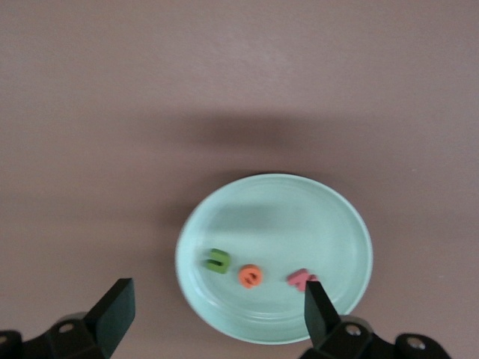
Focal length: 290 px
you're the gripper. is the blue plate at pixel (283, 224) less than 20 centimeters from your fingertips? True or false?
true

